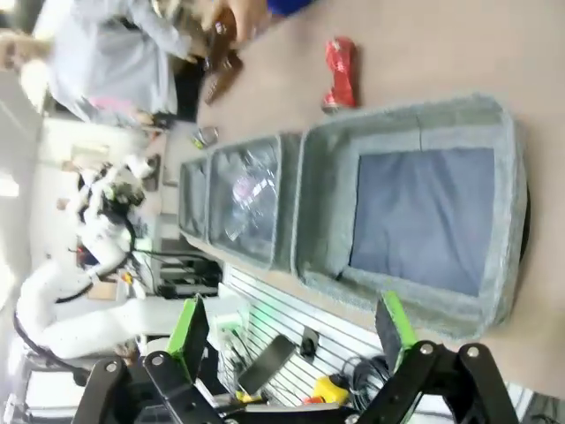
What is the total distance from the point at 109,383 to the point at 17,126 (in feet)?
15.121

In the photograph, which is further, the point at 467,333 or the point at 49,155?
the point at 49,155

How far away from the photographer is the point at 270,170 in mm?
630

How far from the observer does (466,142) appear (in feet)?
1.024

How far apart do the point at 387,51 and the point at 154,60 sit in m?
0.919

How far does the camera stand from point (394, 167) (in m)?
0.400

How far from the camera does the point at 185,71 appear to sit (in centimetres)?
108.8

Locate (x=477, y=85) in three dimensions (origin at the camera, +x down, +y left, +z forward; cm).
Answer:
(-15.8, -23.1, 30.6)

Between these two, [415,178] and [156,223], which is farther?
[156,223]

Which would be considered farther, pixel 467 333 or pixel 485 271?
pixel 485 271

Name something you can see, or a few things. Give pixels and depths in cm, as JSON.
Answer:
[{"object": "red can", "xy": [340, 72], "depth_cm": 45.2}, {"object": "Can basket", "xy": [406, 119], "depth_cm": 33.4}]

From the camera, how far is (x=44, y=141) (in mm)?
3762

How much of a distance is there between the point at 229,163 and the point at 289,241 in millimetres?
311

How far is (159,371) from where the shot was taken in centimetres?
8.8

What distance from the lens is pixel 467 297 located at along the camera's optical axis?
0.994ft

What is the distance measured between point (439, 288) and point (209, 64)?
3.437 ft

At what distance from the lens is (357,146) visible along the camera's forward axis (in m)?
0.446

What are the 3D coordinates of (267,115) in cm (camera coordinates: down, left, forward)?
(-23.5, 3.5, 70.2)
